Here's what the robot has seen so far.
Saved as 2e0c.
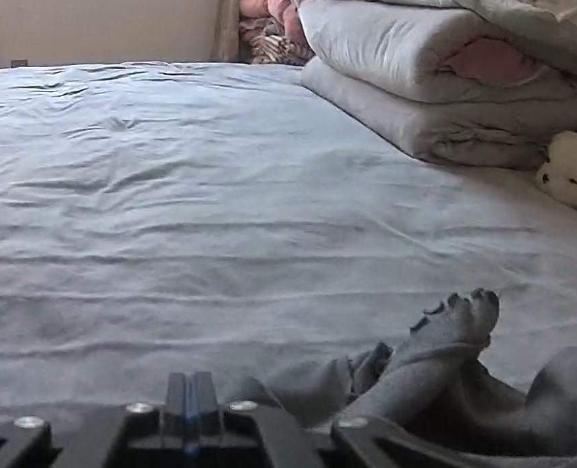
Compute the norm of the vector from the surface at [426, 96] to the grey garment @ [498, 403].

564 mm

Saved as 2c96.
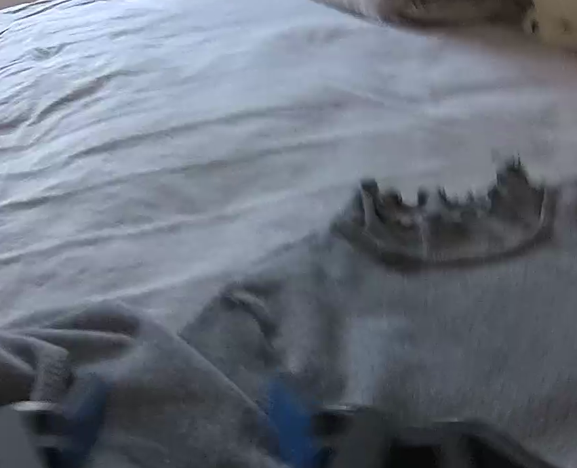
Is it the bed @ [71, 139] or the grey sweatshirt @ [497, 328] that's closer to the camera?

The grey sweatshirt

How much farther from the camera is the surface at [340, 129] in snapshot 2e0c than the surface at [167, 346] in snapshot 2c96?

663 mm

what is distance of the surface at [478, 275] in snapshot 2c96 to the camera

226 mm

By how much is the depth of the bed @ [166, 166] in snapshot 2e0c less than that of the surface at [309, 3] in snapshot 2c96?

148 mm

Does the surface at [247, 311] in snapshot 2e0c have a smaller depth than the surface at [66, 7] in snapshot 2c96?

Yes

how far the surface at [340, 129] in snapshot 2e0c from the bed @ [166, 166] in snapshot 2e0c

358 mm

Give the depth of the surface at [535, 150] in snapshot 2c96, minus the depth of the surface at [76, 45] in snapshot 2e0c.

-1742 mm

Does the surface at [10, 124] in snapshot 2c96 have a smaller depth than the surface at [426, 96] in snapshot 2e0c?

Yes

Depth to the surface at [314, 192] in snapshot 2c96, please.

291 mm

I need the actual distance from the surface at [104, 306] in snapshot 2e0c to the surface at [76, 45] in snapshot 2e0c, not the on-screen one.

2152 mm

